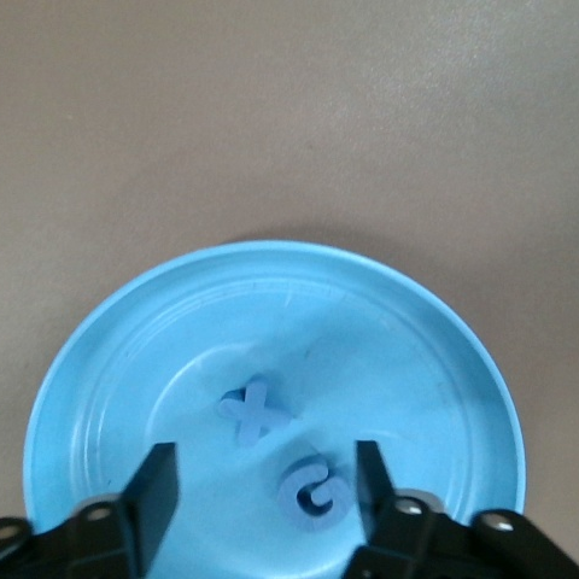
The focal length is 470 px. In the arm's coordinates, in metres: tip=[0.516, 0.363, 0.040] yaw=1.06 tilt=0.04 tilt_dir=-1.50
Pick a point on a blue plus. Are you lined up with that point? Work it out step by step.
Blue plus: pixel (249, 409)
Where the gripper would land: (272, 421)
Offset right in the image ≈ -0.010 m
Offset up in the image ≈ 0.006 m
Image right, in the arm's axes = (cos(yaw), sin(yaw)) = (cos(1.06), sin(1.06)) = (0.489, 0.872)
Image up, in the arm's axes = (-sin(yaw), cos(yaw)) = (-0.872, 0.489)
Move = offset right · image right + offset up · image up = -0.010 · (0.489, 0.872) + 0.006 · (-0.872, 0.489) = (-0.010, -0.006) m
Goal = tip + move = (0.516, 0.363) + (-0.010, -0.006) = (0.506, 0.357) m
Distance to move = √((-0.010)² + (-0.006)²) = 0.012 m
Lined up (within 0.02 m)? 0.012 < 0.02, so yes
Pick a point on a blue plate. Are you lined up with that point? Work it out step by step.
Blue plate: pixel (356, 355)
Where the gripper would land: (272, 421)
Offset right in the image ≈ 0.034 m
Offset up in the image ≈ 0.028 m
Image right, in the arm's axes = (cos(yaw), sin(yaw)) = (cos(1.06), sin(1.06)) = (0.489, 0.872)
Image up, in the arm's axes = (-sin(yaw), cos(yaw)) = (-0.872, 0.489)
Move = offset right · image right + offset up · image up = 0.034 · (0.489, 0.872) + 0.028 · (-0.872, 0.489) = (-0.008, 0.043) m
Goal = tip + move = (0.516, 0.363) + (-0.008, 0.043) = (0.508, 0.406) m
Distance to move = √((-0.008)² + 0.043²) = 0.044 m
Lined up (within 0.02 m)? 0.044 ≥ 0.02, so no
